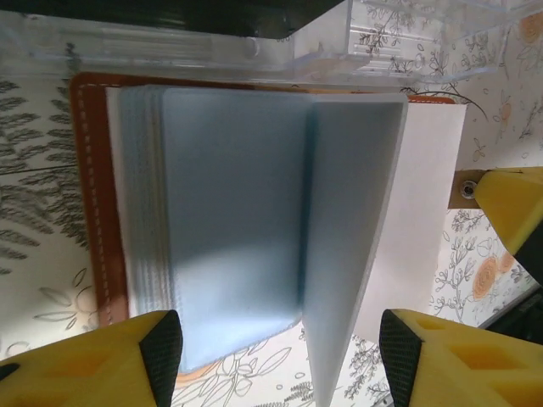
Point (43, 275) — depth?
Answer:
Around 9.9 cm.
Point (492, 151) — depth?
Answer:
Around 23.4 cm.
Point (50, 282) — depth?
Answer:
Around 10.1 cm.
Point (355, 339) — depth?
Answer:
Around 19.6 cm.
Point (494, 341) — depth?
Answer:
Around 6.9 cm.
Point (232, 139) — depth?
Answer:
Around 10.5 cm.
